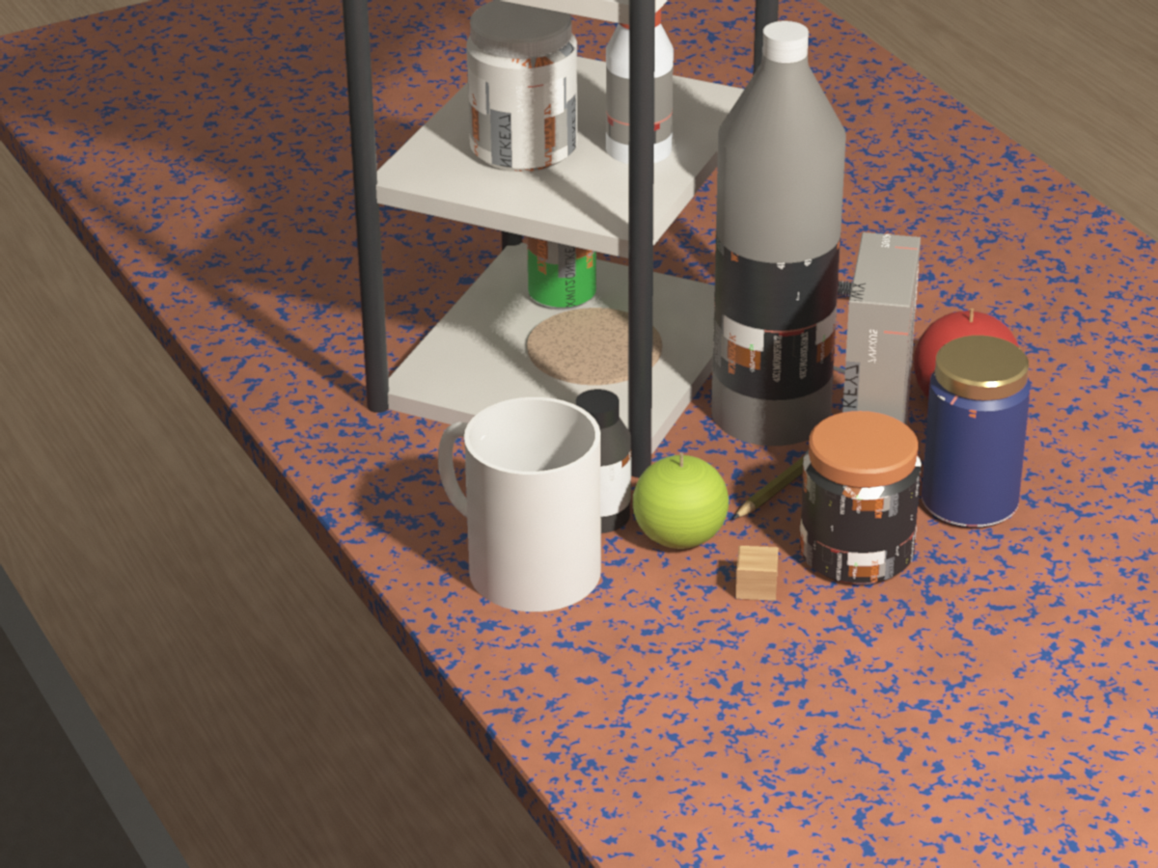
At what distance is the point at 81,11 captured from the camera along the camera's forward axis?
409.8 cm

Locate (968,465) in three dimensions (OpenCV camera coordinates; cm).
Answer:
(26.6, 2.1, 190.7)

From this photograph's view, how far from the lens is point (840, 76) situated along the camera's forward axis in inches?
98.39

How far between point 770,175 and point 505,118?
0.633ft

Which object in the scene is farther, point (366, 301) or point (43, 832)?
point (366, 301)

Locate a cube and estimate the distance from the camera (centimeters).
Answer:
[757,573], 186.5 centimeters

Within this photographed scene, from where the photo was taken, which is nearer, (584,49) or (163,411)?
(584,49)

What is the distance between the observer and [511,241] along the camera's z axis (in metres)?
2.23

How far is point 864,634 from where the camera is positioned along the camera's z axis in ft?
6.06

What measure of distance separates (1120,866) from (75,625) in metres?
1.51

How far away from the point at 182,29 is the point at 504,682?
0.99 m

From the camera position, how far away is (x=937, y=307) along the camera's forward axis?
218.1 centimetres

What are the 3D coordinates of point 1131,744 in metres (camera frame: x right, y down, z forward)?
(0.347, 0.195, 1.756)

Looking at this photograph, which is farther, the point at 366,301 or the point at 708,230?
the point at 708,230

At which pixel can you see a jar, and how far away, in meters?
(976,431), 1.891 meters

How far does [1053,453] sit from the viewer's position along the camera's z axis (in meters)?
2.02

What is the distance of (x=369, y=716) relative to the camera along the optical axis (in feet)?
9.16

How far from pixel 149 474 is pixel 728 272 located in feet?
4.33

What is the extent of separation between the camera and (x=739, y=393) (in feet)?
6.60
